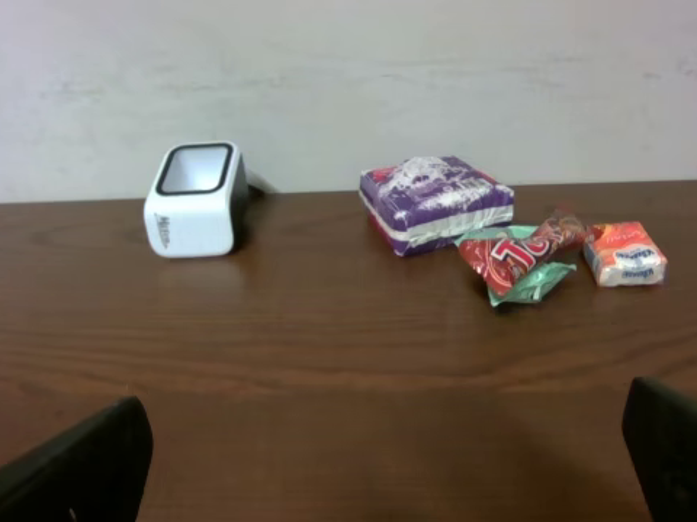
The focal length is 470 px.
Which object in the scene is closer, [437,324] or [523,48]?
[437,324]

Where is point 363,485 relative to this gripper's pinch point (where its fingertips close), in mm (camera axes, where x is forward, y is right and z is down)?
(171, 4, 92)

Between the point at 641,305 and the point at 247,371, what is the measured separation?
0.320m

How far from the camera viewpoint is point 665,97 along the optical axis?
0.528 m

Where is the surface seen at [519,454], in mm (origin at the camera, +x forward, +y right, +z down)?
(271, 100, 114)

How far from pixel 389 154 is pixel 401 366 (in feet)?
1.085

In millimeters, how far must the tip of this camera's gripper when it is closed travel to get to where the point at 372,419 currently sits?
220

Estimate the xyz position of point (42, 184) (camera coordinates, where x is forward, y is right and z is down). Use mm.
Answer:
(665, -418, -105)

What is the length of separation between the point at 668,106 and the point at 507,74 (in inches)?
7.81

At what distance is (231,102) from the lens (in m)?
0.581

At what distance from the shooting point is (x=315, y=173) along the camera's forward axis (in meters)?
0.619

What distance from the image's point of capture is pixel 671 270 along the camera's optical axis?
412 millimetres

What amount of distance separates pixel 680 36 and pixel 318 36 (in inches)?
15.83

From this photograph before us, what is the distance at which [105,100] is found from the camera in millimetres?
596

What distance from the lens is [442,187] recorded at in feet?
1.515

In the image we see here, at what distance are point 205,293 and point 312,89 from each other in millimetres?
278

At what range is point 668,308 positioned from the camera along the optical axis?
367mm

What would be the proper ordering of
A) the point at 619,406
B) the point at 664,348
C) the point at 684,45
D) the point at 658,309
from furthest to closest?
1. the point at 684,45
2. the point at 658,309
3. the point at 664,348
4. the point at 619,406

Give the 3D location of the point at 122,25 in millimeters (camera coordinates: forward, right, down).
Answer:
(548, -257, -270)

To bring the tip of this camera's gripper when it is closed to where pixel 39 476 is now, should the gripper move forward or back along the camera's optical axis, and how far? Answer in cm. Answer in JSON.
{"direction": "back", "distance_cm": 2.9}

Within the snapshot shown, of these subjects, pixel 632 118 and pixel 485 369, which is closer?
pixel 485 369

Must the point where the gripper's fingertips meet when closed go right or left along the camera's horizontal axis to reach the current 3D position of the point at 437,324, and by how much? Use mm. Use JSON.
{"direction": "right", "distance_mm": 67}

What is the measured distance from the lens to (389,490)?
0.854ft

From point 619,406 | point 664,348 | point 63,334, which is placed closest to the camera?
point 619,406

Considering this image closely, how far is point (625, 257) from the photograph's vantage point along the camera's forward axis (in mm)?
387

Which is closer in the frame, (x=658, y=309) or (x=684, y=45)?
(x=658, y=309)

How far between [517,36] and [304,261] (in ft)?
1.127
